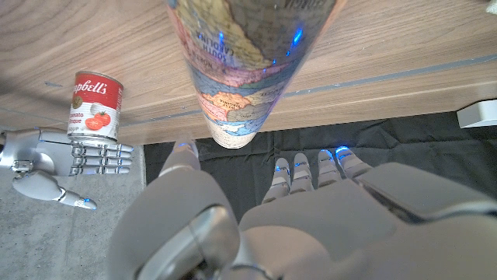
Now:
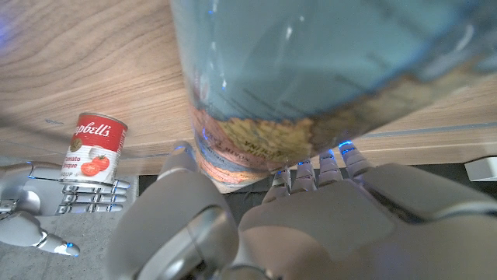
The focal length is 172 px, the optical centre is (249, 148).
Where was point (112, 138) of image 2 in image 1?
[109, 95]
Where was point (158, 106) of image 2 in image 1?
[148, 59]
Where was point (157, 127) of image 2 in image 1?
[151, 84]
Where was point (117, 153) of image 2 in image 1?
[116, 111]
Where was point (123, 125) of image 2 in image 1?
[118, 84]
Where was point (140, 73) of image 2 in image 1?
[125, 19]
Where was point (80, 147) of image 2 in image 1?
[81, 104]
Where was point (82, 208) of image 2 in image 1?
[92, 169]
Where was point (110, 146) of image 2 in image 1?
[109, 103]
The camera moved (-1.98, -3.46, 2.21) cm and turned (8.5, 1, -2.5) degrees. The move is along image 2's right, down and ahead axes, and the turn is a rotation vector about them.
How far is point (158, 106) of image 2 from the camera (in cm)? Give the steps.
In image 1: (148, 59)
Lens distortion: small, but non-square pixels can throw off triangulation
Depth ≈ 24.9 cm
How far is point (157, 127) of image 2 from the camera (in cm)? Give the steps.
In image 1: (151, 84)
Lens distortion: small, but non-square pixels can throw off triangulation
Depth ≈ 31.5 cm
